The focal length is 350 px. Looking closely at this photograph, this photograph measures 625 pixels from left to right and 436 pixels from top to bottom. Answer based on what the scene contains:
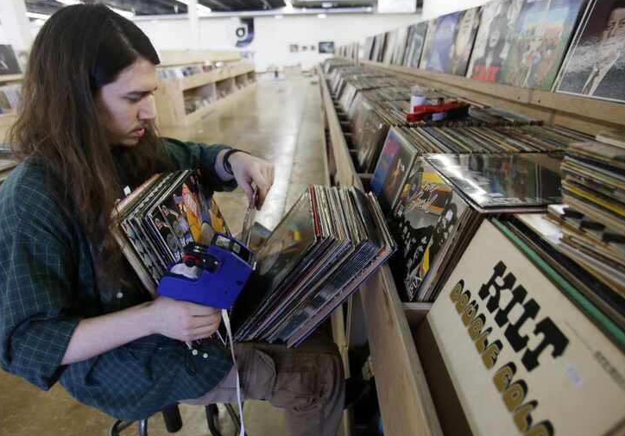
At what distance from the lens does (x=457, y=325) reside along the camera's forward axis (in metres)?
0.59

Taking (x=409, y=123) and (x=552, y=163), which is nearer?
(x=552, y=163)

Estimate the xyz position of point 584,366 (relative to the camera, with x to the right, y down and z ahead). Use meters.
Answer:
(0.27, 0.15, 0.35)

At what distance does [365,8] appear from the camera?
59.2ft

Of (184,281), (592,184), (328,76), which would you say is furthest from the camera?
(328,76)

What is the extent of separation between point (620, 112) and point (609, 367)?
88 cm

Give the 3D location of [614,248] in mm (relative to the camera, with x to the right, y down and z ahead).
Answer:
(347, 35, 409)

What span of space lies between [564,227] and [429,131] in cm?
77

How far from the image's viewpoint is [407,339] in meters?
0.56

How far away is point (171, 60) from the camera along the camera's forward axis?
721cm

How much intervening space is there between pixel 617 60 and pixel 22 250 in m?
1.48

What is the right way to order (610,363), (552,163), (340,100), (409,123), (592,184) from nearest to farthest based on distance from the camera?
(610,363) < (592,184) < (552,163) < (409,123) < (340,100)

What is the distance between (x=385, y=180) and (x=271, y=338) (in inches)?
24.4

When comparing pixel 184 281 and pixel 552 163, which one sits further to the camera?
pixel 552 163

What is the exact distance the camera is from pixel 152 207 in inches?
27.8

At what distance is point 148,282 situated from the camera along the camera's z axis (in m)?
0.73

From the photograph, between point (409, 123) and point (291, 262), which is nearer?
point (291, 262)

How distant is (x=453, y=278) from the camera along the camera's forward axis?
65 cm

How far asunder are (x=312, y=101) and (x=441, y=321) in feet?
31.0

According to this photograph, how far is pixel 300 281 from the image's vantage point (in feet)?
2.52

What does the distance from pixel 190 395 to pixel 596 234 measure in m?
0.86

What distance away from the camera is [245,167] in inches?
48.0

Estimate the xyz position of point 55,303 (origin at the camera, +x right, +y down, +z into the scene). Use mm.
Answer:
(-502, 167, 668)
